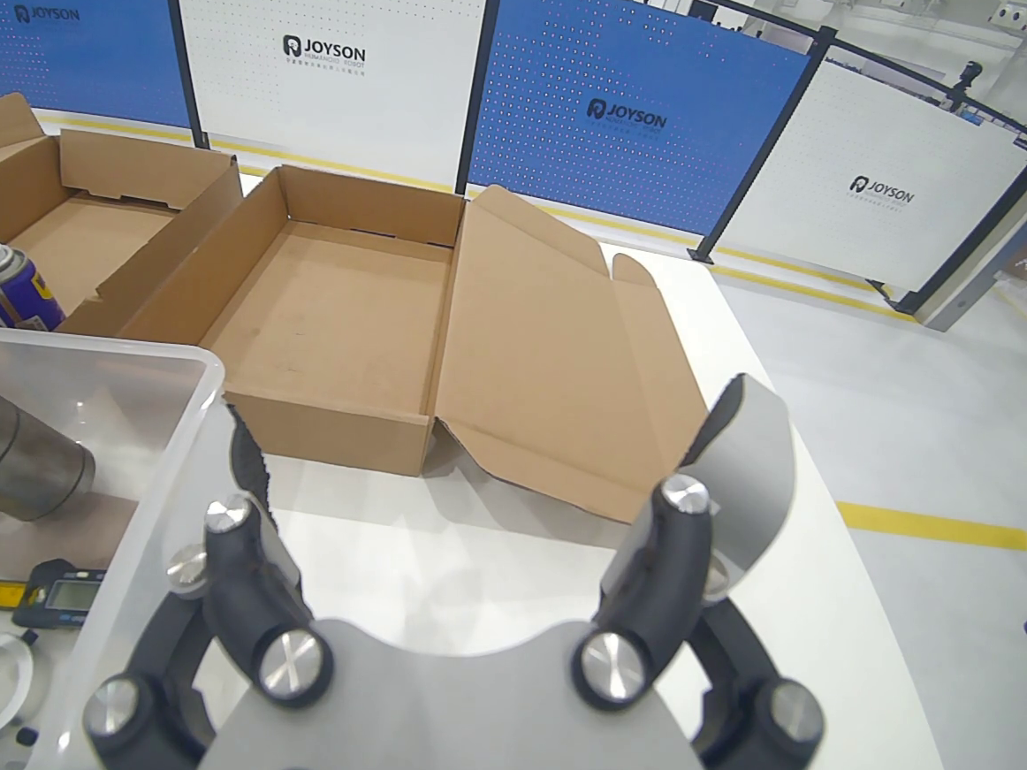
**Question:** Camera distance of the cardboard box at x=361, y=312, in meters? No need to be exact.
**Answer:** 0.42 m

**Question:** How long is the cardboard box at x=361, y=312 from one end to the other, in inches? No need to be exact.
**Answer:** 19 in

